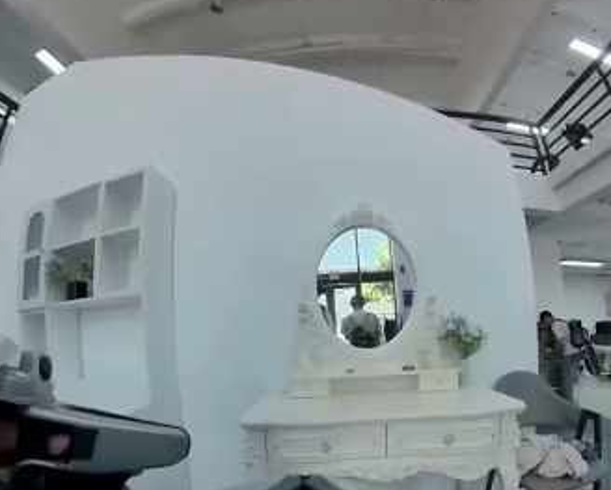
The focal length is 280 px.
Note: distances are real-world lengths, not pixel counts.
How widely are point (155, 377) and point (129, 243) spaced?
2.164ft

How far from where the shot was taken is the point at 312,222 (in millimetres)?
1342

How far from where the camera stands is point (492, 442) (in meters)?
0.66

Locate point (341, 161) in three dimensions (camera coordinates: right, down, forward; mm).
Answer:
(170, -403, 1388)

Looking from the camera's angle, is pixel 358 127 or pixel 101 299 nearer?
pixel 101 299

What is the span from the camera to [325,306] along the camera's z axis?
125.9 cm

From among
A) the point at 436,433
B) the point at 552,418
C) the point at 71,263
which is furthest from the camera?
the point at 71,263

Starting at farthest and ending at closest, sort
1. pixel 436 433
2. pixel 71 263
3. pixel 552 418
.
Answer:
pixel 71 263, pixel 552 418, pixel 436 433

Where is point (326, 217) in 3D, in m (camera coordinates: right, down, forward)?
(0.098, -0.130, 1.339)

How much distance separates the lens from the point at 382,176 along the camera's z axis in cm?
135.6

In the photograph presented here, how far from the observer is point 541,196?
2796 mm

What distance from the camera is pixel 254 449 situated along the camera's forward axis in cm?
74.1

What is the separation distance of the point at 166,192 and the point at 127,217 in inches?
9.52

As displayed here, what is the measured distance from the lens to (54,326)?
47.87 inches

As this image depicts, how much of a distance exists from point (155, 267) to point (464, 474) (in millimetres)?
1548

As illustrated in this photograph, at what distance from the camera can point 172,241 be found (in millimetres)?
1423

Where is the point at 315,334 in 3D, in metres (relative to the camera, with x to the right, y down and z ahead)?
(0.047, 0.395, 1.210)

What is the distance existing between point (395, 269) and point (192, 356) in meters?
1.07

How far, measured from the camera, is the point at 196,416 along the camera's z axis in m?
1.17

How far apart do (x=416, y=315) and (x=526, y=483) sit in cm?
83.7

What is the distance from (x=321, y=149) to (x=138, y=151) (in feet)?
3.35

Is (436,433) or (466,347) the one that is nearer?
(436,433)

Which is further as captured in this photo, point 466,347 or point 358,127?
point 358,127
